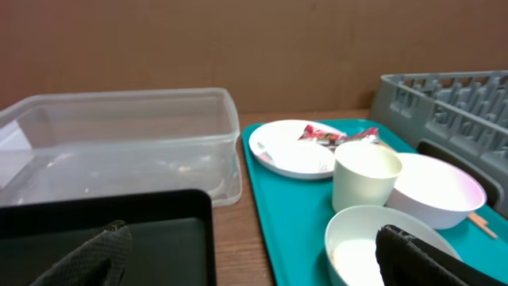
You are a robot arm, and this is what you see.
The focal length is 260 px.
The teal tray at pixel (294, 201) and the cup at pixel (367, 161) sit about 11.1 cm from each other.
The distance from the camera to the bowl at pixel (355, 225) comes out to 28.9 cm.
Side to side, the width of the cup is about 6.8 cm.
